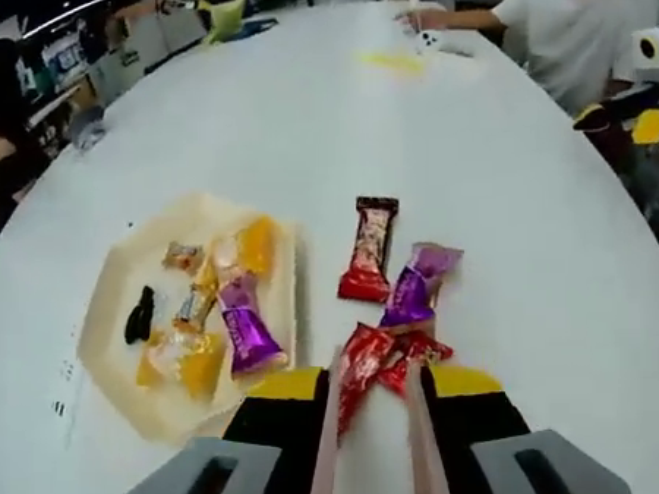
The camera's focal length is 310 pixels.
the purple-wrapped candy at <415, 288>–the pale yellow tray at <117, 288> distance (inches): 10.4
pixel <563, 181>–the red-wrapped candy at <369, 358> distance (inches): 11.1
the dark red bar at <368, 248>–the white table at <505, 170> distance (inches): 7.3
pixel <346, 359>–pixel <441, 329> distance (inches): 2.7
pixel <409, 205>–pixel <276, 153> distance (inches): 7.1
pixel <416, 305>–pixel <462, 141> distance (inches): 9.2
